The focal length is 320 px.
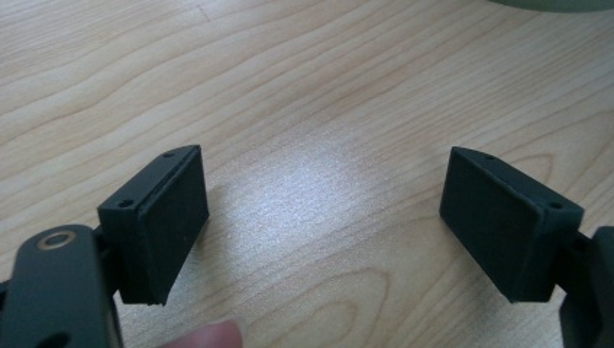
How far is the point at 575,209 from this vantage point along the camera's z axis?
0.061 m

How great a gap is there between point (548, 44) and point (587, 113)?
0.038m

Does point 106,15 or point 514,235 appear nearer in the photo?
point 514,235

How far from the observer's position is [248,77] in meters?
0.130

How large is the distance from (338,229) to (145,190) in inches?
2.37

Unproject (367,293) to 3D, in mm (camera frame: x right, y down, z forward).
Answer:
(18, 36, 95)

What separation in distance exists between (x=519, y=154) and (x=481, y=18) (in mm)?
72

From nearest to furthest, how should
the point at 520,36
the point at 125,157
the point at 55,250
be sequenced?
the point at 55,250, the point at 125,157, the point at 520,36

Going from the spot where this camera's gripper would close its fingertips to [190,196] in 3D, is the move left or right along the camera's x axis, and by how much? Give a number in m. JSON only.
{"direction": "left", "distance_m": 0.034}

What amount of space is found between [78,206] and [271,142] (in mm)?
69

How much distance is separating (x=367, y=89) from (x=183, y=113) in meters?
0.074

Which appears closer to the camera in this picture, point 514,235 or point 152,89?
point 514,235

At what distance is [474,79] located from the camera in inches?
5.15

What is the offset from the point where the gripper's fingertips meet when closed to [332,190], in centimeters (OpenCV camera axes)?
(0.4, 1.0, 0.2)

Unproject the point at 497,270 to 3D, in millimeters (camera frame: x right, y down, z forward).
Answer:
(44, 22, 72)

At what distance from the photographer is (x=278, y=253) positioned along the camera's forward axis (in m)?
0.100

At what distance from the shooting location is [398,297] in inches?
3.74

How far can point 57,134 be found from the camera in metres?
0.118

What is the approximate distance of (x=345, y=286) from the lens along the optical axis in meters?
0.096

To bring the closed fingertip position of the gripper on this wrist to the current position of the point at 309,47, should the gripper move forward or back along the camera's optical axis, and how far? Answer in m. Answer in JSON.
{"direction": "forward", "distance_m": 0.030}

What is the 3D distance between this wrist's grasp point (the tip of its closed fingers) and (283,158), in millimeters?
15

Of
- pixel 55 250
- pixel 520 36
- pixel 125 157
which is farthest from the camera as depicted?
pixel 520 36

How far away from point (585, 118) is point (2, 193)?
8.58 inches

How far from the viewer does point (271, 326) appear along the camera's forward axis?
0.091m

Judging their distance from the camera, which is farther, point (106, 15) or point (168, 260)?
point (106, 15)

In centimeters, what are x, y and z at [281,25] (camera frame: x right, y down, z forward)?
(-1.2, -6.8, 14.3)

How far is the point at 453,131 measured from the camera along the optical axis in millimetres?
120
